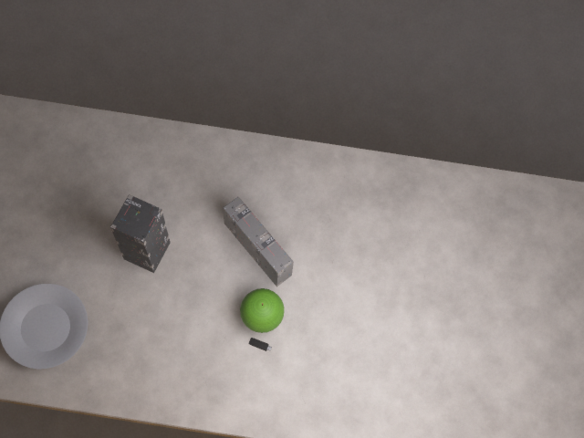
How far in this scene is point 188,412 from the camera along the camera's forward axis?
1.711 metres

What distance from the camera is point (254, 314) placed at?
5.601ft

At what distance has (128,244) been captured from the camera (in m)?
1.688

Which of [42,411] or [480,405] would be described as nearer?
[480,405]

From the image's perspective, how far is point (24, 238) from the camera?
1816 mm

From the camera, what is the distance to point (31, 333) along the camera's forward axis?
5.732 feet

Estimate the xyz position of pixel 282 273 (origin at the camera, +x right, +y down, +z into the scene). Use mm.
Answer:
(-18, 101, 1741)

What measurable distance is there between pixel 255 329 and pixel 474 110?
47.39 inches

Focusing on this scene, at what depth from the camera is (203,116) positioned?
8.549ft

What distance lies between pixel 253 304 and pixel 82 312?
0.324 meters

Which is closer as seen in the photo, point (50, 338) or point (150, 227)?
point (150, 227)

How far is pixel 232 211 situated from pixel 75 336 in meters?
0.373

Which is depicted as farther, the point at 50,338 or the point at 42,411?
the point at 42,411

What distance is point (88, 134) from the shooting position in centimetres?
189.8

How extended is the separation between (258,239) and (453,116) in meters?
1.083

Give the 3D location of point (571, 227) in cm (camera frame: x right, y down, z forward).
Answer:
(55.8, 1.7, 186.8)

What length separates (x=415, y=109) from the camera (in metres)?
2.638
